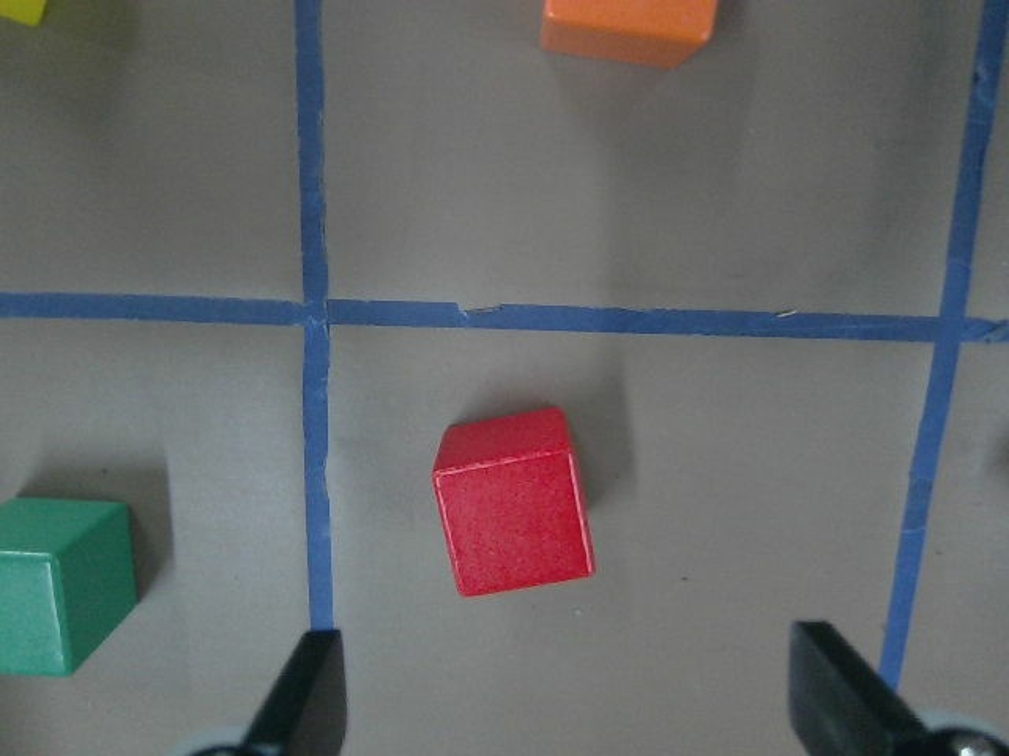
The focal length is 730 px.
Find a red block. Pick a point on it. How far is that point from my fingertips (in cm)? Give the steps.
Where the fingertips would meet: pixel (561, 641), depth ≈ 16.0 cm
Red block: pixel (510, 495), depth ≈ 24.8 cm
Forward = object depth - fingertip depth = 24.8 - 16.0 = 8.8 cm
Right of the fingertips ≈ -1.1 cm
Down from the fingertips ≈ -1.8 cm
Distance = √(forward² + right² + down²) = √(8.8² + (-1.1)² + (-1.8)²) = 9.0 cm
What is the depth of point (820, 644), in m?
0.132
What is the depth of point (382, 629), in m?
0.317
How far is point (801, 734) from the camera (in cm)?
14.1
